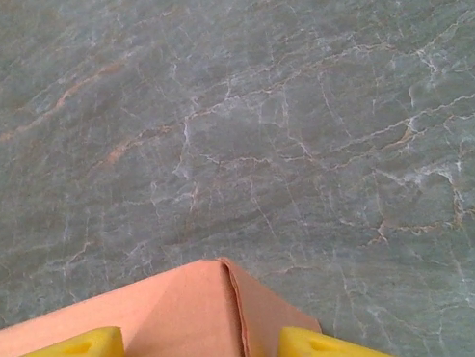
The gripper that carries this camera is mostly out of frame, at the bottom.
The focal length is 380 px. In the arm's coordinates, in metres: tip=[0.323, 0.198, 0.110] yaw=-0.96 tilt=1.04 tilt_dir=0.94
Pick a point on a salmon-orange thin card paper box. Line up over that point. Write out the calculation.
Salmon-orange thin card paper box: pixel (200, 324)
Going straight down, the gripper lands at: (200, 345)
Offset right in the image ≈ 0.005 m
Offset up in the image ≈ 0.003 m
Image right, in the arm's axes = (cos(yaw), sin(yaw)) = (cos(-0.96), sin(-0.96)) = (0.574, -0.819)
Image up, in the arm's axes = (-sin(yaw), cos(yaw)) = (0.819, 0.574)
Move = offset right * image right + offset up * image up = 0.005 * (0.574, -0.819) + 0.003 * (0.819, 0.574) = (0.005, -0.002) m
New position = tip + move = (0.323, 0.198) + (0.005, -0.002) = (0.328, 0.196) m
Length of the move = sqrt(0.005^2 + (-0.002)^2) = 0.005 m
Lined up before the move (within 0.02 m)? 0.005 < 0.02, so yes
